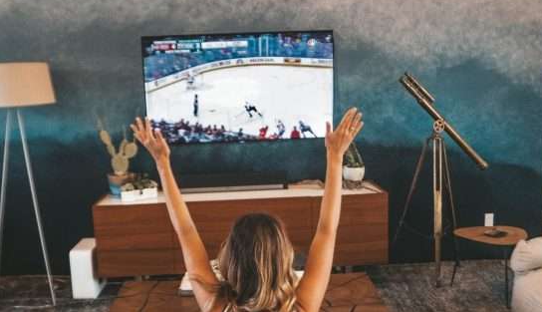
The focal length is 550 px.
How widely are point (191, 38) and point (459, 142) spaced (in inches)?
83.1

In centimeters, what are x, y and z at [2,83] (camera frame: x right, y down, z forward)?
(-176, -48, 352)

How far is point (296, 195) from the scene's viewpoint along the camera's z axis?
3.99 meters

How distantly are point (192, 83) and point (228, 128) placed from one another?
1.45ft

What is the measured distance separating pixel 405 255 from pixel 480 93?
4.68 ft

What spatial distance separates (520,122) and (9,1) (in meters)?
4.07

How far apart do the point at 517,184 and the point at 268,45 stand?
2.32 metres

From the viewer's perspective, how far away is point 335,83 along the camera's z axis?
169 inches

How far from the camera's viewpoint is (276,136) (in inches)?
170

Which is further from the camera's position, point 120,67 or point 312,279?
point 120,67

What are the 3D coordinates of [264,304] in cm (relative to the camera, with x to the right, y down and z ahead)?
(-2, 37, 139)

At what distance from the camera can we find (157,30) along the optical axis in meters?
4.15

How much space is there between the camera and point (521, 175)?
4.56m

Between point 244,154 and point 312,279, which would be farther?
point 244,154

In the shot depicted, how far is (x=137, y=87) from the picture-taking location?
4.20 metres

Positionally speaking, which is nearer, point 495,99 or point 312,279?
point 312,279

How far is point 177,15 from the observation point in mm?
4138

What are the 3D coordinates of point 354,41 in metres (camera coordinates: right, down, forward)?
(0.64, -0.88, 4.26)

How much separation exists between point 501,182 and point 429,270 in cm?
94

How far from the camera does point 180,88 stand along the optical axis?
13.8ft

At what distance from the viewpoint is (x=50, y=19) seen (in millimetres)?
4072
